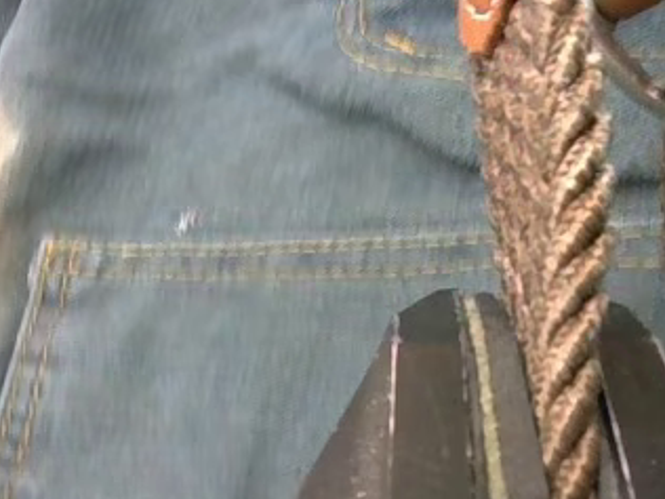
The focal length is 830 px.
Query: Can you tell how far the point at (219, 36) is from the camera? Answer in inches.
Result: It's 9.4 inches away.
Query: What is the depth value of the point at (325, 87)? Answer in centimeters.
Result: About 21.2 centimeters from the camera.
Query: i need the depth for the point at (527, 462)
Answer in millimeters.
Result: It's about 60 millimeters away.
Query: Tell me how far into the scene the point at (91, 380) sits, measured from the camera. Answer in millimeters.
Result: Roughly 206 millimeters.
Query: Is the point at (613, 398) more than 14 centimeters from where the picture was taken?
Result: no
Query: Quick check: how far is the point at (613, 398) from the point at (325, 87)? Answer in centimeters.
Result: Looks like 15.9 centimeters.
